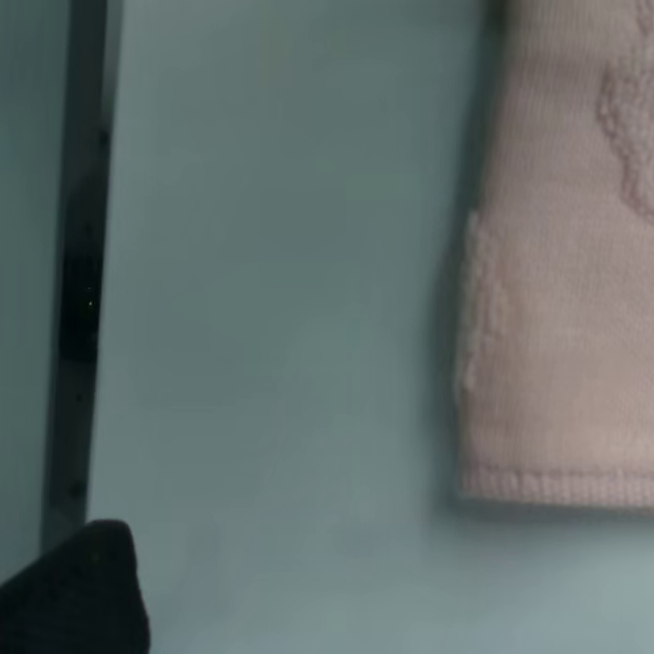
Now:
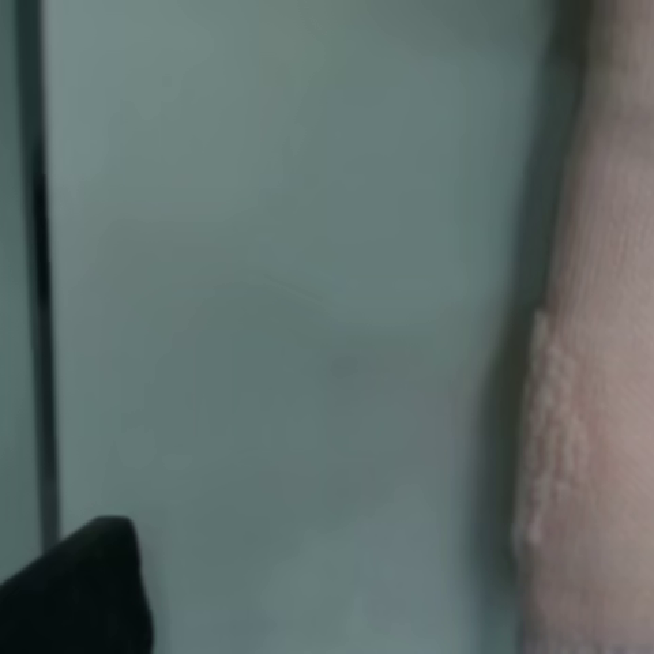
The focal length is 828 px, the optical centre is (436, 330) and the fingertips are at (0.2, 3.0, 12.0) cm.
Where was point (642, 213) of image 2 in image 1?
[544, 133]
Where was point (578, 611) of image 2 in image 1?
[502, 441]
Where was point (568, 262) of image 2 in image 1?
[492, 170]
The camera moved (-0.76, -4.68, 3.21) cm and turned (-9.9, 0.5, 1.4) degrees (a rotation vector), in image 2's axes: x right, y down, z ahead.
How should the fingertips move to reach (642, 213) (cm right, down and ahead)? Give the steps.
Match in image 1: (544, 133)
Lens distortion: small
Without the rotation = (544, 133) rotated by (9.9, -0.5, -1.4) degrees = (536, -29)
Shift in y = -29 - 213 = -242 px
Pixels from centre = -29 - 330 = -359 px
Depth = (focal length × move down - pixels from centre × move ahead) / shift = (828 × (-4.68) - (-359) × 3.21) / (-242) = (-3875.04 - (-1152.39)) / (-242) = -2722.65 / (-242) = 11.3 cm
Right of the camera = (x - centre x) × depth / focal length = (642 - 436) × 11.3 / 828 = 2.8 cm
Down from the camera = (y - centre y) × depth / focal length = (213 - 330) × 11.3 / 828 = -1.6 cm
Offset = (right, down, depth) - fingertips = (2.8, -1.6, 11.3) - (0.2, 3.0, 12.0) = (2.6, -4.6, -0.7) cm
Is that point where the fingertips would close? no
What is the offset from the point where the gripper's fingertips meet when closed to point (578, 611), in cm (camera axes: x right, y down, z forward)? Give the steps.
Match in image 1: (502, 441)
Lens distortion: small
Without the rotation = (502, 441) rotated by (9.9, -0.5, -1.4) degrees = (495, 296)
Shift in y = 296 - 611 = -315 px
Pixels from centre = 296 - 330 = -34 px
Depth = (focal length × move down - pixels from centre × move ahead) / shift = (828 × (-4.68) - (-34) × 3.21) / (-315) = (-3875.04 - (-109.14)) / (-315) = -3765.9 / (-315) = 12.0 cm
Right of the camera = (x - centre x) × depth / focal length = (578 - 436) × 12.0 / 828 = 2.1 cm
Down from the camera = (y - centre y) × depth / focal length = (611 - 330) × 12.0 / 828 = 4.1 cm
Offset = (right, down, depth) - fingertips = (2.1, 4.1, 12.0) - (0.2, 3.0, 12.0) = (1.9, 1.1, 0.0) cm
Is that point where the fingertips would close? yes
